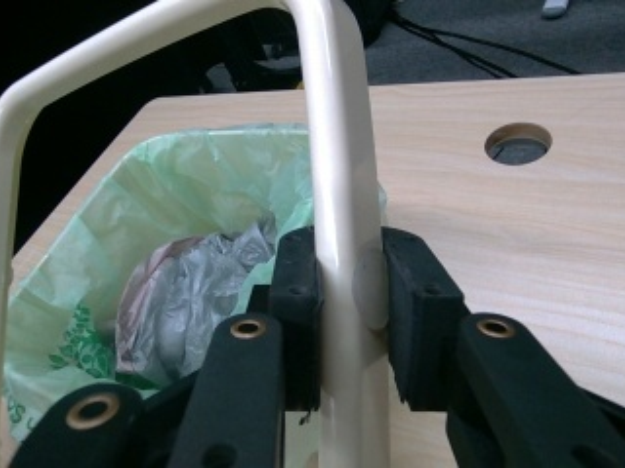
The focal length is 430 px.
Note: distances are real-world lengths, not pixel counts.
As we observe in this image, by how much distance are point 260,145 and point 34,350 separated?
16.5 cm

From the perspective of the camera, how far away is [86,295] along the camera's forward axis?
242 mm

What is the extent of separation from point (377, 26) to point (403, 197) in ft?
5.282

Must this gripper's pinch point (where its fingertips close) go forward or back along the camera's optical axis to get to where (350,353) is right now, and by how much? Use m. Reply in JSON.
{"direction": "back", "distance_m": 0.026}

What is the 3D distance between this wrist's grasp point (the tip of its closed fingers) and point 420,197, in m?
0.254

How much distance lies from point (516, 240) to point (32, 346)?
30.8 centimetres

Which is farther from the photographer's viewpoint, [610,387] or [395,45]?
[395,45]

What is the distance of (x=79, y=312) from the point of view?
0.235m

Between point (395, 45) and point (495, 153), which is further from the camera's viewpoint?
point (395, 45)

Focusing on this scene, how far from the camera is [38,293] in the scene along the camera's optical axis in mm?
230

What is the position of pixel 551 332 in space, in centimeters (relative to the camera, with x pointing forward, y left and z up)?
(25.3, -14.3, -5.9)

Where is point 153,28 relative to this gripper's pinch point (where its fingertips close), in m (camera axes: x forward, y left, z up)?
(0.057, 0.072, 0.089)

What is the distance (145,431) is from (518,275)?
0.273 metres

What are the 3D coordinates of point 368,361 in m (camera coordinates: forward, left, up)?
(0.087, -0.011, -0.026)

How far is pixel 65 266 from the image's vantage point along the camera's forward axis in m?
0.239

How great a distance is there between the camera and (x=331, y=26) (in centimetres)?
9.6

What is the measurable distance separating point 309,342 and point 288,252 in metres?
0.024

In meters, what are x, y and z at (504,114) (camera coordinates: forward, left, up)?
(0.371, -0.169, 0.105)

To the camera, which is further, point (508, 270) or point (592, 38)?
point (592, 38)

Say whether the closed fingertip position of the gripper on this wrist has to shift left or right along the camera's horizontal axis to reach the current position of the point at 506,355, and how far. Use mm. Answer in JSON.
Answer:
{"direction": "right", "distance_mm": 20}

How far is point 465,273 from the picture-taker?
11.66 inches

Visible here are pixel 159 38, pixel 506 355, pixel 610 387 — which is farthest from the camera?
pixel 610 387

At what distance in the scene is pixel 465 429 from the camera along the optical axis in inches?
2.72

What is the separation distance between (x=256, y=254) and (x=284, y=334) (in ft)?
0.581

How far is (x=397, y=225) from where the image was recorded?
0.344m

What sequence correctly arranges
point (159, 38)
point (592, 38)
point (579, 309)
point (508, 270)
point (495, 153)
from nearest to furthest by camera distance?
point (159, 38) → point (579, 309) → point (508, 270) → point (495, 153) → point (592, 38)

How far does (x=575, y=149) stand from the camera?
0.324 meters
